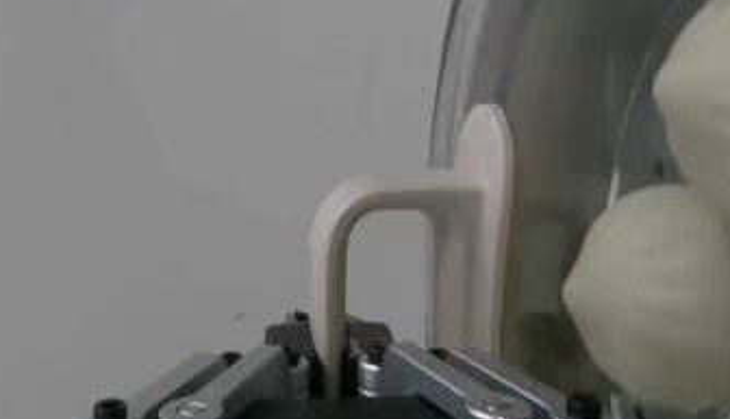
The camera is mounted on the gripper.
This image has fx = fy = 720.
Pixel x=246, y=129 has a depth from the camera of 19 inches.
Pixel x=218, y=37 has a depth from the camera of 18 inches.
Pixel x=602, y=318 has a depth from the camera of 10 inches.
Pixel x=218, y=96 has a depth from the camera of 19 inches.
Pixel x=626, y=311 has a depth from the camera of 10 inches.
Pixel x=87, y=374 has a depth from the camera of 19 inches.
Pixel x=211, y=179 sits 19 inches from the camera.
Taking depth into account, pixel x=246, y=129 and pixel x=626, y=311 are 12 inches apart.
